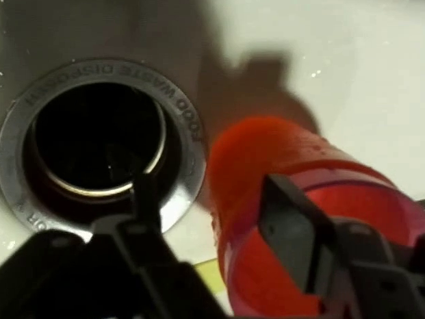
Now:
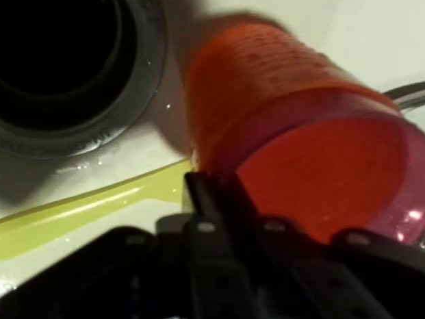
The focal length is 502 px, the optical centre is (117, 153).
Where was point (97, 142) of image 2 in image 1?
hidden
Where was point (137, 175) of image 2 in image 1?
hidden
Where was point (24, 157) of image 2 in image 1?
hidden
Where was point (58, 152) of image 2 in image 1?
hidden
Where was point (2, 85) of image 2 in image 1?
[61, 189]
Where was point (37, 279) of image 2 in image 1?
on the gripper
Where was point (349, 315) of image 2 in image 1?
on the gripper
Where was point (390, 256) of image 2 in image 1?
on the gripper
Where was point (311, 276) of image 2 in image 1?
on the gripper
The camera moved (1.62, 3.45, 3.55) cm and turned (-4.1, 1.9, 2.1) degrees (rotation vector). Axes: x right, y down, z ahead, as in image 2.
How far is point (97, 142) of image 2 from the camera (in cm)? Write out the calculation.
In image 1: hidden, so can't triangulate
Depth by eye ≈ 25.8 cm
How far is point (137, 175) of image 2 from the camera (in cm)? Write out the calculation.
In image 1: hidden, so can't triangulate
Depth by eye ≈ 26.9 cm
